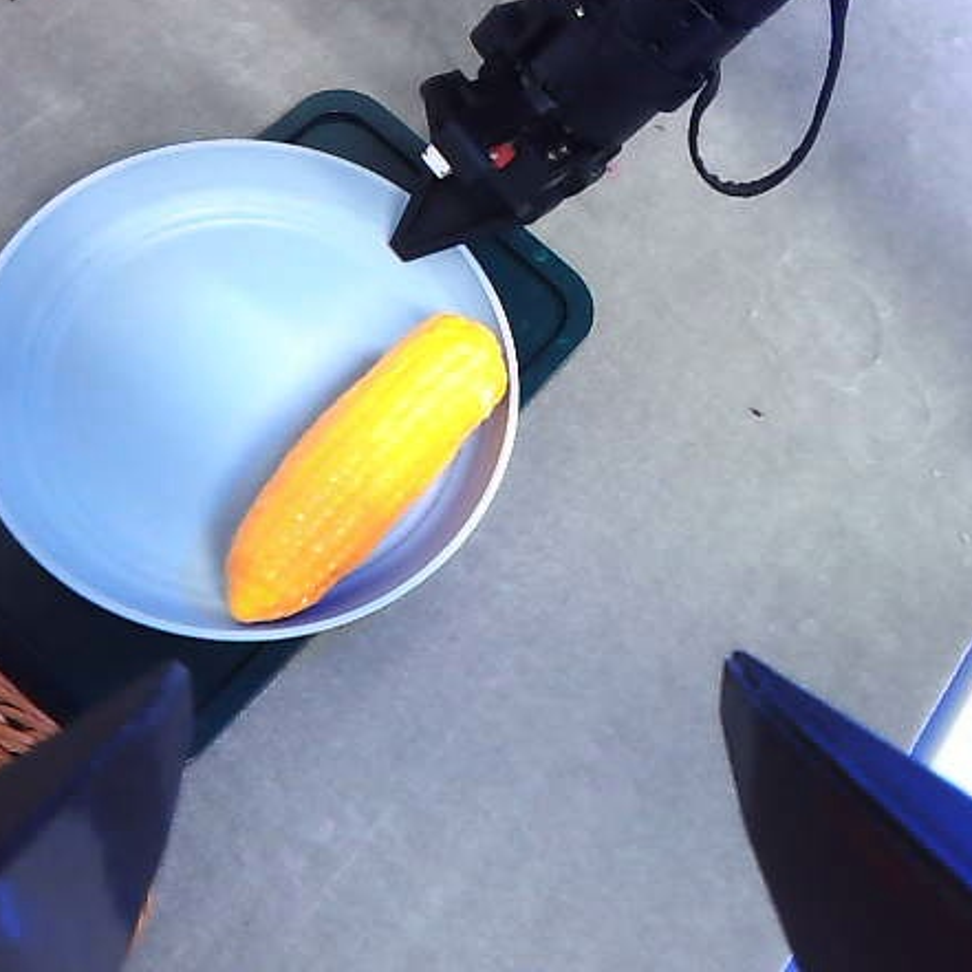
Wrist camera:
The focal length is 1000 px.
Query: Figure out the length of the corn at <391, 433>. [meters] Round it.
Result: I'd guess 0.14 meters.
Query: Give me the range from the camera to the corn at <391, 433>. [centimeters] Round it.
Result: Roughly 35 centimeters from the viewpoint.
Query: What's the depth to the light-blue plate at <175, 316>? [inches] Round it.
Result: 16 inches, roughly.
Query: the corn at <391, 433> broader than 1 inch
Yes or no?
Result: Yes
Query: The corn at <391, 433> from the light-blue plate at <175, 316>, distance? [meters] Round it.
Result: About 0.11 meters apart.
